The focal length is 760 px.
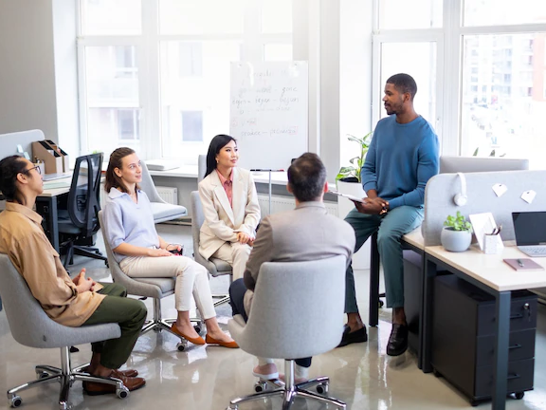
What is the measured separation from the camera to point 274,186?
671 centimetres

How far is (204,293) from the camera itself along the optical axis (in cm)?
414

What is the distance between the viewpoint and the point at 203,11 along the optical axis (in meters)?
7.24

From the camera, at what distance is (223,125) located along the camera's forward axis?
737 centimetres

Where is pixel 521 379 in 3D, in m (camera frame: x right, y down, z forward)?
(1.15, 0.80, 3.44)

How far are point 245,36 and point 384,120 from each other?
3.00m

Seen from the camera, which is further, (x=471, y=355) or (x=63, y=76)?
(x=63, y=76)

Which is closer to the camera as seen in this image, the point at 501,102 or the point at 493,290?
the point at 493,290

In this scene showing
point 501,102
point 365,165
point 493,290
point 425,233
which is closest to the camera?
point 493,290

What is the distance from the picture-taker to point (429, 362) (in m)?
3.82

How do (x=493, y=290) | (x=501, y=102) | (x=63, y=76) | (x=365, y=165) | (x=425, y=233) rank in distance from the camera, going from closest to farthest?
(x=493, y=290) < (x=425, y=233) < (x=365, y=165) < (x=501, y=102) < (x=63, y=76)

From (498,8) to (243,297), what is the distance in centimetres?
351

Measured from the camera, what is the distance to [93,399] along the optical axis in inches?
142

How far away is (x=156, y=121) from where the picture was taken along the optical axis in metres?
7.51

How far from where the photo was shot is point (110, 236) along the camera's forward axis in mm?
3970

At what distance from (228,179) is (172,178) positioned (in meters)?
2.97

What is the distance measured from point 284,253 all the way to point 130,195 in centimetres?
134

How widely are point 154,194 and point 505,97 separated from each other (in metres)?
2.80

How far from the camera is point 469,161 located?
4.18m

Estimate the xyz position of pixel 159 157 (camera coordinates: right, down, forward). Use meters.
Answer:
(-1.13, -0.48, 7.59)

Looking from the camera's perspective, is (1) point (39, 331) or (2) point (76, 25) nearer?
(1) point (39, 331)

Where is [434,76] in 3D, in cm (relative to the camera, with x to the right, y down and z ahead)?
(130, -103, 603)

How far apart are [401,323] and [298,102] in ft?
7.23
